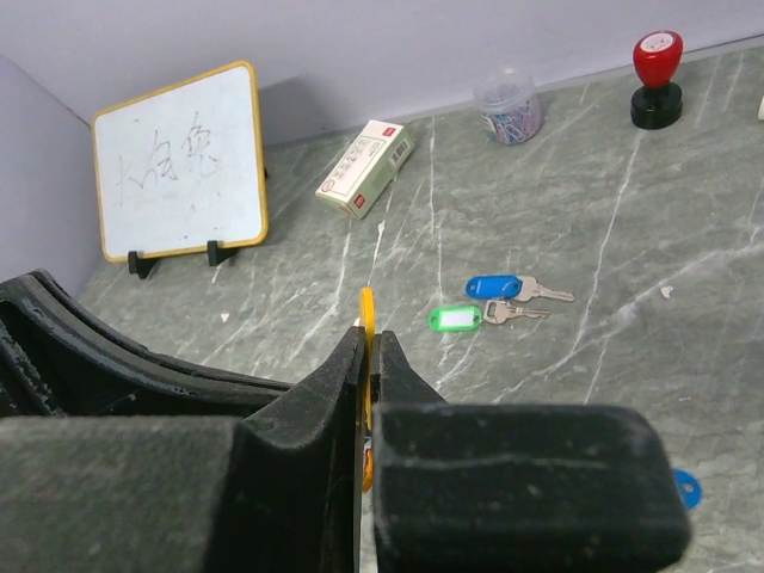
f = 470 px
Give three numbers, x, y, z, in centimetres: the position of the green plastic key tag relative to the camera, with axes x right, y down, z forward. Answer: 4.9, 3.1, 40.8
